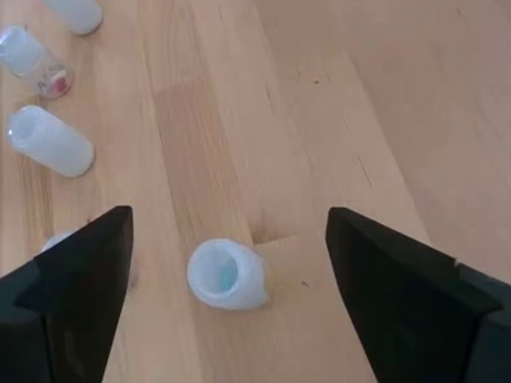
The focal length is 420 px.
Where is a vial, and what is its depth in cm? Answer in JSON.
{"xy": [30, 61], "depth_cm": 31.5}
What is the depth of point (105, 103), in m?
0.335
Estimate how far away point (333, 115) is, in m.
0.270
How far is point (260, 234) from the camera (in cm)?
25.9
